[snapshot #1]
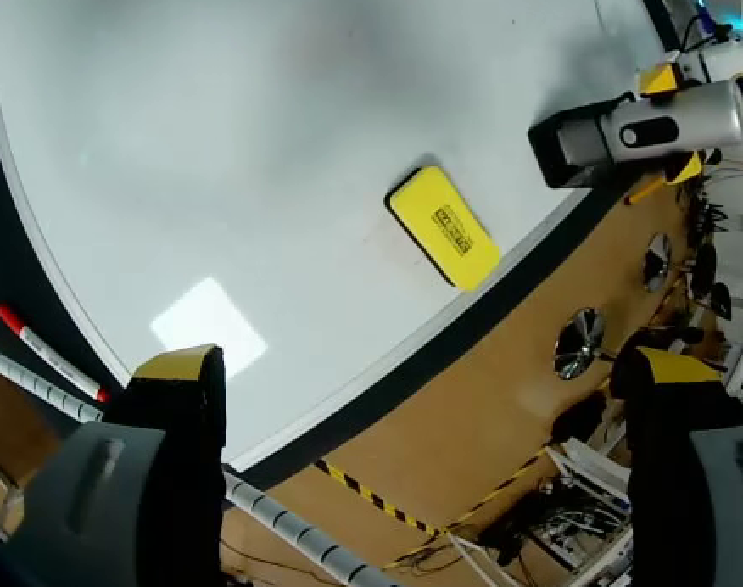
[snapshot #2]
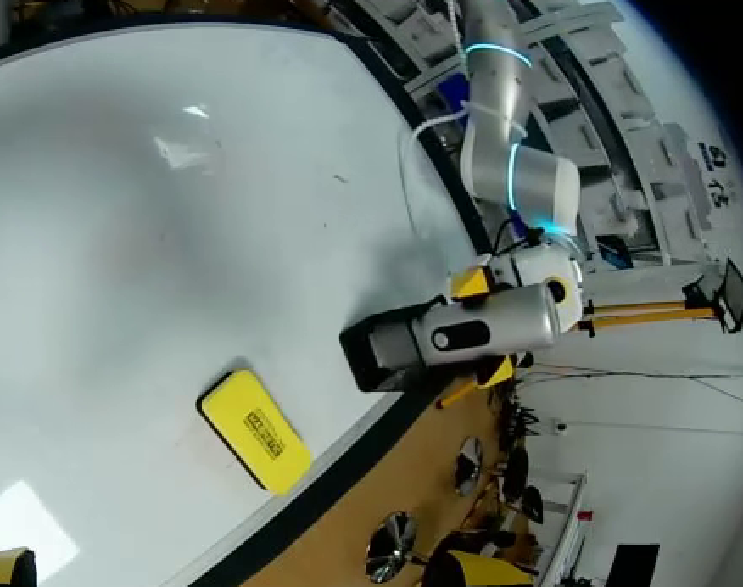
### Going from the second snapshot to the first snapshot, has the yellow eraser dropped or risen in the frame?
Risen

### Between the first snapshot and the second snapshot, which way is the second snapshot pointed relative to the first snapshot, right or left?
Right

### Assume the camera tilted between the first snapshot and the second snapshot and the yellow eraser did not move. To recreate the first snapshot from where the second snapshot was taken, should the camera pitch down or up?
Down

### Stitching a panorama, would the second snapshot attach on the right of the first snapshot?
Yes

